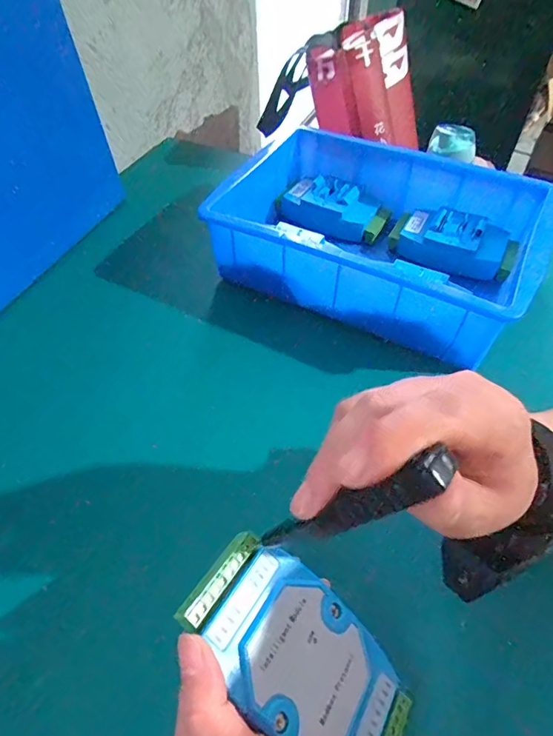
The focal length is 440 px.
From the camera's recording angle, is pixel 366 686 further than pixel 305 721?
Yes

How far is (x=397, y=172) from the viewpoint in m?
0.476

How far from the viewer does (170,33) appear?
0.664m

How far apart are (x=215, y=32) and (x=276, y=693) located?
36.00 inches

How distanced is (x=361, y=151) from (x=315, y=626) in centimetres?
45.7

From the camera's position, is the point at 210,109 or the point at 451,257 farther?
the point at 210,109

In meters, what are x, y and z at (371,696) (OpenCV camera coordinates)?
(0.048, 0.165, 0.221)

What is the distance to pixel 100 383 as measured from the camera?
451 millimetres

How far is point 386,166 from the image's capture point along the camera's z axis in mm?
477

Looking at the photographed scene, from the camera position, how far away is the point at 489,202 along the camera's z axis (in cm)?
45.7

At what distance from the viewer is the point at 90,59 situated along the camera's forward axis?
1.809 feet

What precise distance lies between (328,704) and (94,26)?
0.709 m

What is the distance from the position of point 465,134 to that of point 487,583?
0.614 metres

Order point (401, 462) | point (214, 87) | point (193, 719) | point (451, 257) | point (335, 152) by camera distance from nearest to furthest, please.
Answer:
point (401, 462) < point (193, 719) < point (451, 257) < point (335, 152) < point (214, 87)

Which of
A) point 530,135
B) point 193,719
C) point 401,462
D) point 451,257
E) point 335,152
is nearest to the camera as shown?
point 401,462

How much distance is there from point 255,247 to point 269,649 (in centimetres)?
31.0

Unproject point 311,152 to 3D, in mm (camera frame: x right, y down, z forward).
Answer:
(41, -249, 508)

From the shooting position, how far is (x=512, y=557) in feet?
0.810

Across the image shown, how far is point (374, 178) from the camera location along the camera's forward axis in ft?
1.598

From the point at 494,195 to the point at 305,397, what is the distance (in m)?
0.283

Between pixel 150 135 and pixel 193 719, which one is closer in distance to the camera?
pixel 193 719

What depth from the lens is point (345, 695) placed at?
8.31 inches

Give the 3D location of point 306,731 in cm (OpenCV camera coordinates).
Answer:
(1.3, 16.1, 19.4)
